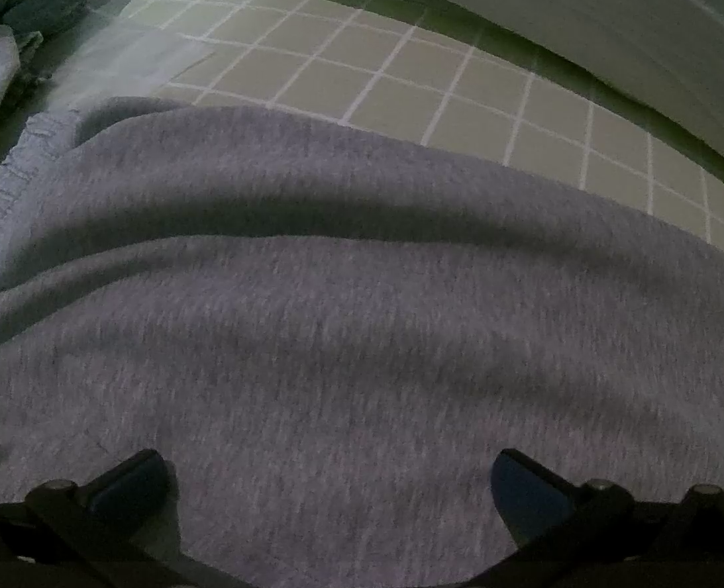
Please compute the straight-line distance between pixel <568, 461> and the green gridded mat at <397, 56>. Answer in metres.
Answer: 0.222 metres
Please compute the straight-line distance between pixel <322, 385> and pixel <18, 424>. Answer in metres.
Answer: 0.101 metres
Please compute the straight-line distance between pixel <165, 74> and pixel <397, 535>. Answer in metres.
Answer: 0.252 metres
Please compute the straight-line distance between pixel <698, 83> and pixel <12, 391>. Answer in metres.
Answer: 0.316 metres
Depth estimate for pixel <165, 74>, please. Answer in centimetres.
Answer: 24.2 centimetres
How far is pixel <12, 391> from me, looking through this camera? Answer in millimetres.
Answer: 135 millimetres
